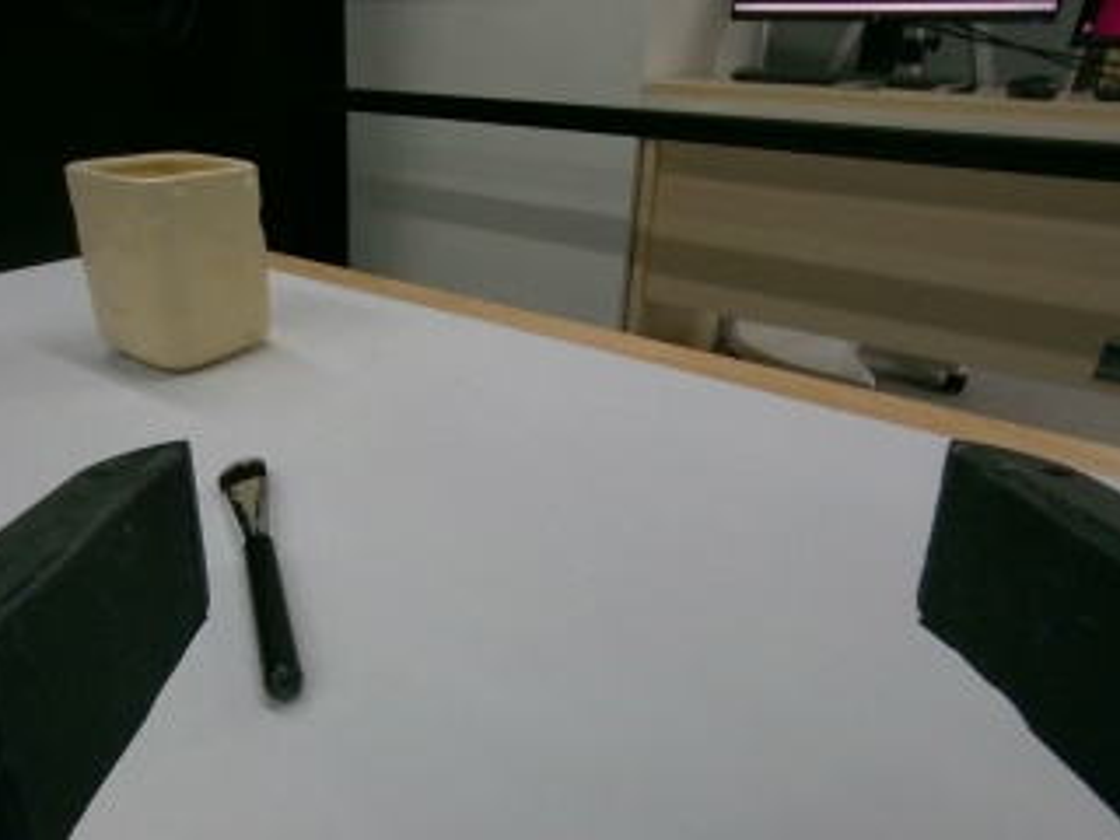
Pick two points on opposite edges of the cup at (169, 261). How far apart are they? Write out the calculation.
True span: about 9.7 cm
Edge pixels: (87, 270), (264, 251)
Span in the image = sqrt((264 - 87)^2 + (270 - 251)^2) = 178 px
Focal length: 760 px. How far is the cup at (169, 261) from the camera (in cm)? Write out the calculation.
Depth = focal length * true span / span in the image = 760 * 9.7 / 178 = 41.4 cm
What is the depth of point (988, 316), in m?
1.291
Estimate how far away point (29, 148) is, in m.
1.035
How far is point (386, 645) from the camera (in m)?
0.242
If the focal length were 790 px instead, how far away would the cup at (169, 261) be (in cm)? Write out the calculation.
Depth = focal length * true span / span in the image = 790 * 9.7 / 178 = 43.1 cm
